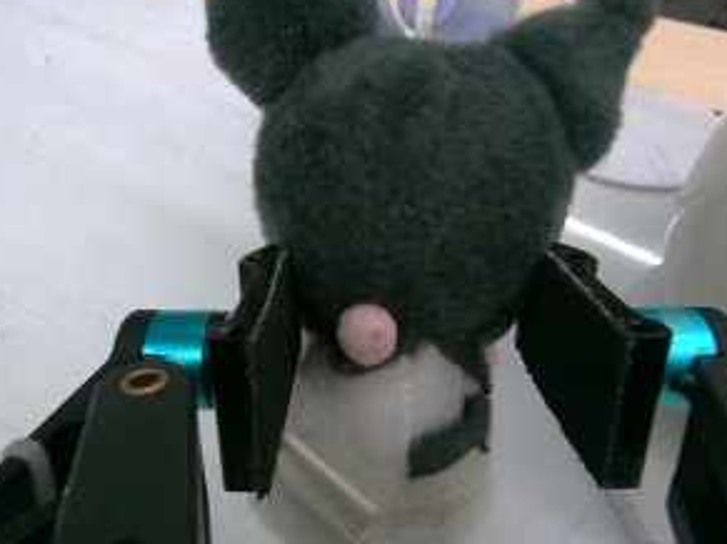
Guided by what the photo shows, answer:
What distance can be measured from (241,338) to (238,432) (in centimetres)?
1.3

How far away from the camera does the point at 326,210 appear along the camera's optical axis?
0.085 metres

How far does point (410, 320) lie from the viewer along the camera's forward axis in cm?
8.5

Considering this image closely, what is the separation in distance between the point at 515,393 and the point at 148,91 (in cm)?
22.1

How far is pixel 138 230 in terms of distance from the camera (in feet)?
0.728

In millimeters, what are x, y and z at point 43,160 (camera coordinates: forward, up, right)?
(249, 52, -150)

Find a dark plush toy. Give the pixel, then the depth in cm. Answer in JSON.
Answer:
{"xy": [413, 178], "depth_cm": 8.3}

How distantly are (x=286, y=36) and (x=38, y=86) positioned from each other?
246 millimetres

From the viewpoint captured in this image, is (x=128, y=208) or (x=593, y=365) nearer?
(x=593, y=365)

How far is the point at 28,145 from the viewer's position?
10.06 inches

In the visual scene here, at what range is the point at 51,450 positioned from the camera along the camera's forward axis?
6.6 centimetres

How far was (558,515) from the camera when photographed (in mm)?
158

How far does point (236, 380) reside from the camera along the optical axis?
0.072 meters

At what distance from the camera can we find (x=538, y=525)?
15.8cm

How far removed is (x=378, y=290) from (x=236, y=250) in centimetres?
13.7

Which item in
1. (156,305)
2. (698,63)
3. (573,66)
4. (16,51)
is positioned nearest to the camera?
(573,66)

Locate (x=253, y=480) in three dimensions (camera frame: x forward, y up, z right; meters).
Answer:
(0.074, -0.028, -0.015)

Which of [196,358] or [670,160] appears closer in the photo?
[196,358]
